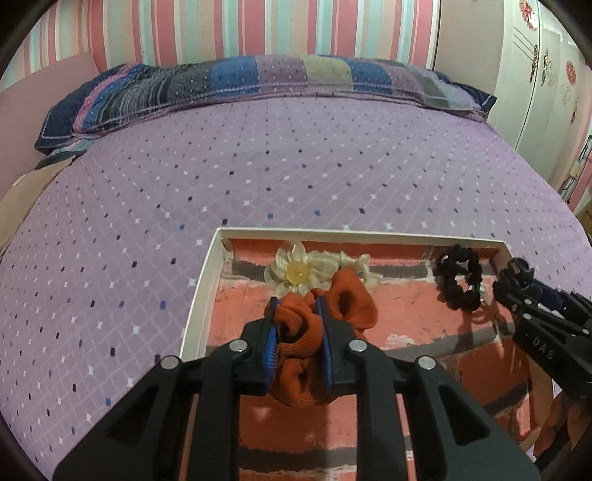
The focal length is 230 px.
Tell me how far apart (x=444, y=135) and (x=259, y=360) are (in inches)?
27.34

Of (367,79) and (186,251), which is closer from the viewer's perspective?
(186,251)

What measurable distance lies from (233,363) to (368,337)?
0.13 meters

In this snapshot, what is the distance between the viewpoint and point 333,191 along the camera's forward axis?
0.28m

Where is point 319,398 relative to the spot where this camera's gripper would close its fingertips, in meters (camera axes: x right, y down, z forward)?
(0.010, 0.032, -0.050)

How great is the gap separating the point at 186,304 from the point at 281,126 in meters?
0.40

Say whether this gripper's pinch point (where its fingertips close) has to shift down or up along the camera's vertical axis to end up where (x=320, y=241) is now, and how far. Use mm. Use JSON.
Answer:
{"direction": "up", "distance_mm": 36}

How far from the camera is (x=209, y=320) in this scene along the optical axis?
0.17 metres

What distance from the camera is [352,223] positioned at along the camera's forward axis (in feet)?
0.81

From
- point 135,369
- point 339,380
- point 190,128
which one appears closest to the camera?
point 339,380

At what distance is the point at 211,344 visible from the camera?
15.6 cm

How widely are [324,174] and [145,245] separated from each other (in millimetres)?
250

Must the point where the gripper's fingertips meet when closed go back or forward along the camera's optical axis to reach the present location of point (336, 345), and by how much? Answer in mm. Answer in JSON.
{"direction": "back", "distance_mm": 53}

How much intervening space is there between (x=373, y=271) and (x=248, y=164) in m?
0.24

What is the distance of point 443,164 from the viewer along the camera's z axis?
364mm

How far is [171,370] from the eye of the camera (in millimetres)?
57

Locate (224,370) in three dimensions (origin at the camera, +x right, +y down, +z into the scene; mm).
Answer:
(-22, 40, 61)

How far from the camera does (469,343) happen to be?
0.495 feet

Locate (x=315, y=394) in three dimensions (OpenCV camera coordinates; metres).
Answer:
(0.008, 0.065, 0.082)

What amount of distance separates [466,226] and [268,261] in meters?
0.27

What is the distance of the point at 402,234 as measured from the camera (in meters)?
0.19

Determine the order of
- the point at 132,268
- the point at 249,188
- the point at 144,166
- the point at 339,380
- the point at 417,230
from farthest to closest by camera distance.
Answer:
the point at 144,166
the point at 249,188
the point at 417,230
the point at 132,268
the point at 339,380

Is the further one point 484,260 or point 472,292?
point 484,260

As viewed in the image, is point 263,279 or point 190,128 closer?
point 263,279

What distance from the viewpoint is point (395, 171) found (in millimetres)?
325

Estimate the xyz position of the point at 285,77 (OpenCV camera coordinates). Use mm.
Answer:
(-35, -546, 608)

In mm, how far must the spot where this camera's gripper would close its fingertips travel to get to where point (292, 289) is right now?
47
